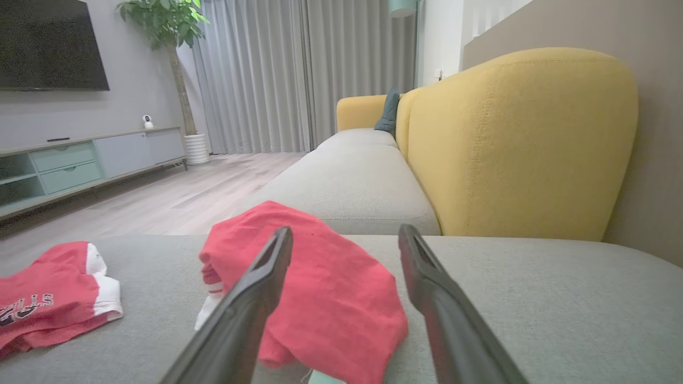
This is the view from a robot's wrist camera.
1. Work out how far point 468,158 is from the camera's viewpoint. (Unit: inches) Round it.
About 21 in.
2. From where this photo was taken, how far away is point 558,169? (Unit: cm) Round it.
47 cm or so.
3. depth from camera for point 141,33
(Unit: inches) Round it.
Looks like 106 in.
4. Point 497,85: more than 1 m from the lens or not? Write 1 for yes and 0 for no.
0
